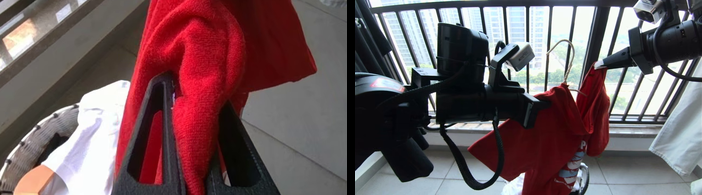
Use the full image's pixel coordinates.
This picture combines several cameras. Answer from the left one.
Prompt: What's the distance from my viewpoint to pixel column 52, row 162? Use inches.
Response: 23.6 inches

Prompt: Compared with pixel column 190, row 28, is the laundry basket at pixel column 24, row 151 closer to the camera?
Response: no

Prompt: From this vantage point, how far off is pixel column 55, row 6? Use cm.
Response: 86.6 centimetres

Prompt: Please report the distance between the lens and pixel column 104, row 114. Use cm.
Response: 63.4 centimetres

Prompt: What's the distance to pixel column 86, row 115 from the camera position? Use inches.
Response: 25.3 inches

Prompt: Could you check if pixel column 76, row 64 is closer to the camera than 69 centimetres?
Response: no

